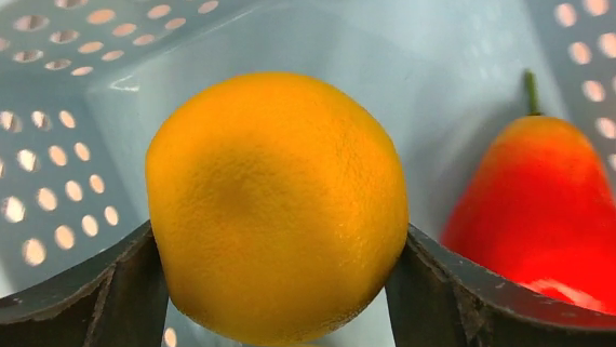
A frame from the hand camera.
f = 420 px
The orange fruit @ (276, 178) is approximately 6.4 centimetres in width.
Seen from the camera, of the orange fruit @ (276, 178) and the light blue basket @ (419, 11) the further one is the light blue basket.
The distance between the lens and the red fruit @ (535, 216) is 13.8 centimetres.
